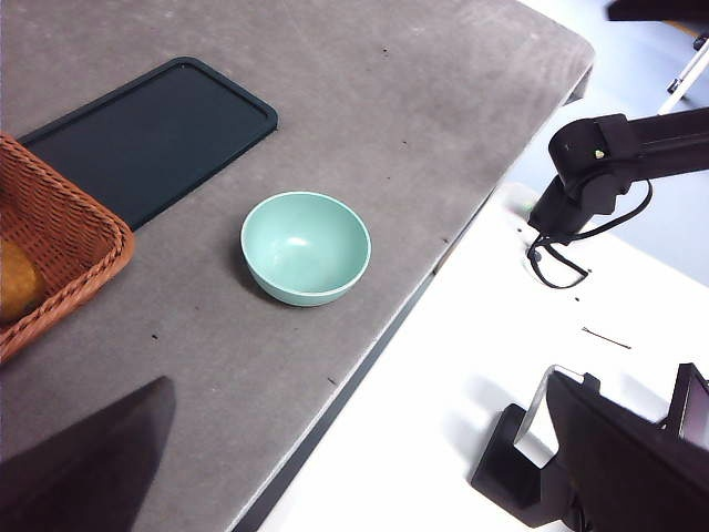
[request] If you cut the picture in two and binned the half with the part of the wicker basket located at (80, 244), which half, right or left, did you bin?
[reply] left
[request] Suppose the picture is rotated 270 degrees clockwise. Is the wicker basket located at (80, 244) then in the bottom or top half?
[reply] bottom
